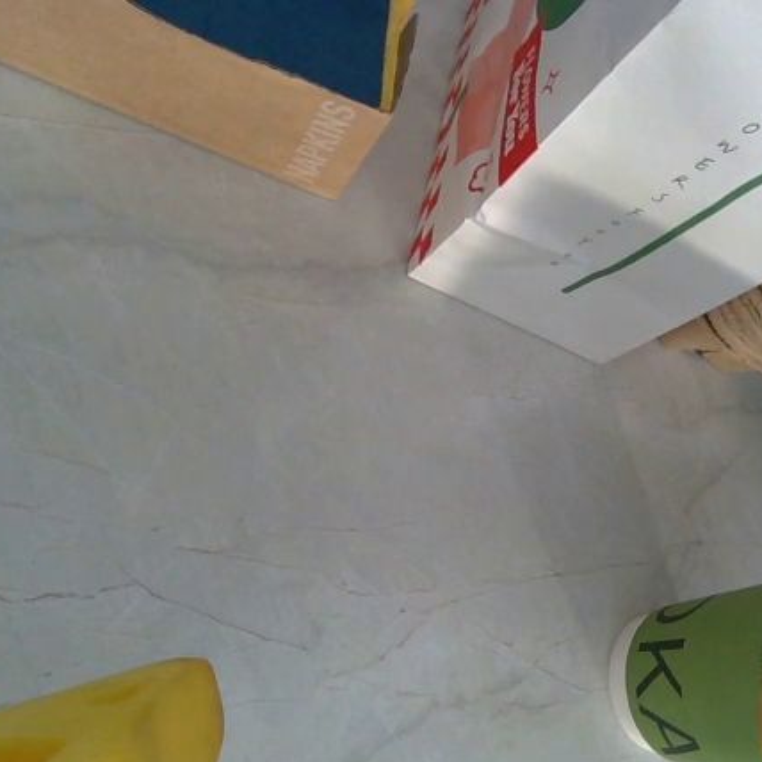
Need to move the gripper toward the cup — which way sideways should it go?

right

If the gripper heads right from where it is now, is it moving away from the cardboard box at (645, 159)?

no

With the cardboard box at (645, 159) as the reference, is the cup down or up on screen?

down

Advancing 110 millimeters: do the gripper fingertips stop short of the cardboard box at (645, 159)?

yes

